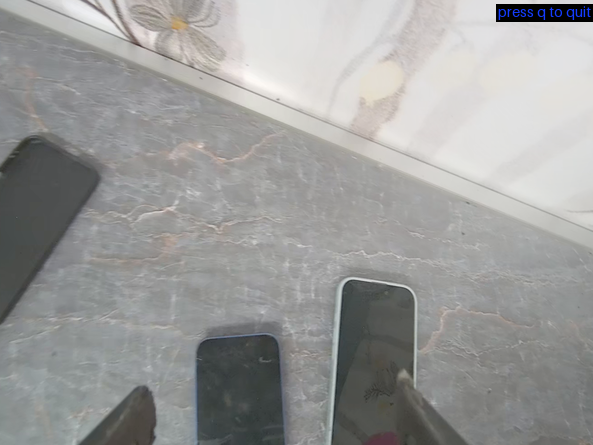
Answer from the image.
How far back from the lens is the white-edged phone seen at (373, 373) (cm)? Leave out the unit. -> 26.8
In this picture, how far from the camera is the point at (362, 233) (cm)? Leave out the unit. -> 31.0
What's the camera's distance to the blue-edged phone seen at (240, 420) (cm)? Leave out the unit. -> 23.7
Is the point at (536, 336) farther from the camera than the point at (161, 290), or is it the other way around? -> point at (536, 336)
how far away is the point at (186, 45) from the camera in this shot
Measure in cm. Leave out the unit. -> 32.1
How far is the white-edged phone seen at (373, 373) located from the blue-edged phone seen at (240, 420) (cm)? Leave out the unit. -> 11.8
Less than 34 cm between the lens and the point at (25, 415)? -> Yes
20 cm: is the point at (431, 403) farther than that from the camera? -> Yes
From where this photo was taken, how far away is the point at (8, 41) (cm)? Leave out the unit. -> 28.3
